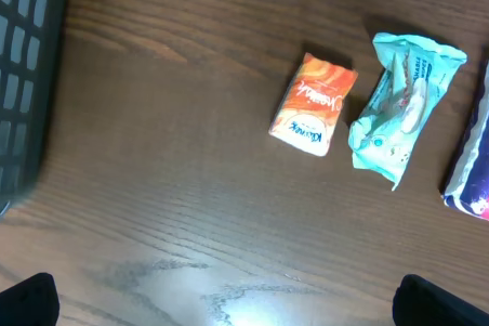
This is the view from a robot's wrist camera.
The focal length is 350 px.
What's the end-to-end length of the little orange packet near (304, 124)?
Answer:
Around 7.2 cm long.
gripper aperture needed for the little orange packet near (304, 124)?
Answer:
Close to 4.6 cm.
